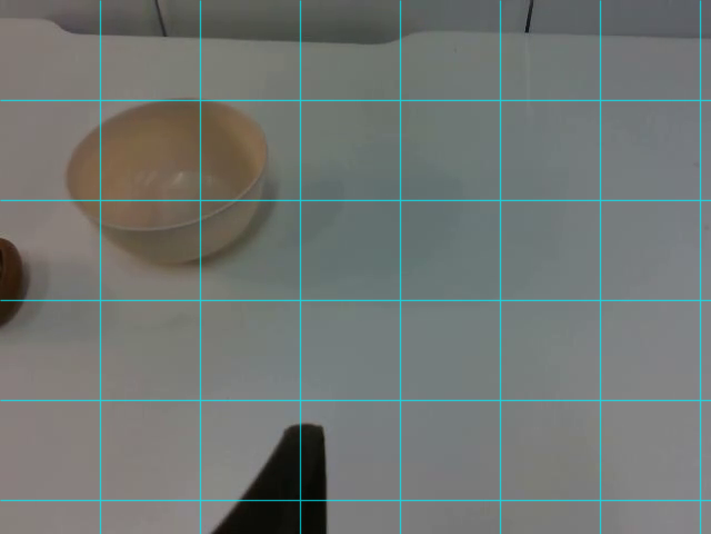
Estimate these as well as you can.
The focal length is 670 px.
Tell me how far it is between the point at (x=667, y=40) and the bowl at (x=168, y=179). About 51.9 centimeters.
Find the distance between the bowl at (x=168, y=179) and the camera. 56.8 centimeters, roughly.
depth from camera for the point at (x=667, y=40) Roughly 69.9 centimeters from the viewpoint.
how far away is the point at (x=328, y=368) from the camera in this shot It's roughly 45.6 centimeters from the lens.
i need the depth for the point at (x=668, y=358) About 45.2 centimeters from the camera.
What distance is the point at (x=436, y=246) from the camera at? Somewhere near 52.5 centimeters.
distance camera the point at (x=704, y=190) That's 55.5 centimeters.
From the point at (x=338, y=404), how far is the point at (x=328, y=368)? I get 2.8 centimeters.
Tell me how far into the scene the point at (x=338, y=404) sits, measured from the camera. That's 43.8 centimeters.
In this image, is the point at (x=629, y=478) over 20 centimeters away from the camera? yep
